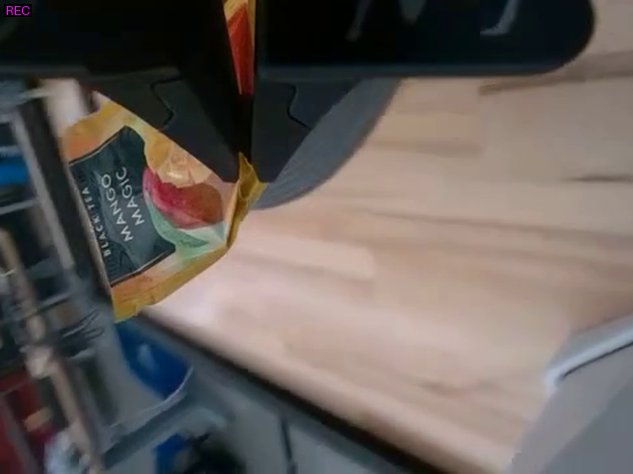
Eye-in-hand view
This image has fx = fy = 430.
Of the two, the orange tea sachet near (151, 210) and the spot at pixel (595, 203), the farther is the spot at pixel (595, 203).
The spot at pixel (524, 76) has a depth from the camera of 19 centimeters.
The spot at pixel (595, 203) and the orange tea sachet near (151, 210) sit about 17 centimeters from each other.
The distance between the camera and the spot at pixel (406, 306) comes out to 26 centimeters.
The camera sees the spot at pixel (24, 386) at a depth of 393 centimeters.
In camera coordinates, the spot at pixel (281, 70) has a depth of 4 centimeters.
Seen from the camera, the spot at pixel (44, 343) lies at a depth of 171 centimeters.
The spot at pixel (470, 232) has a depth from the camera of 22 centimeters.
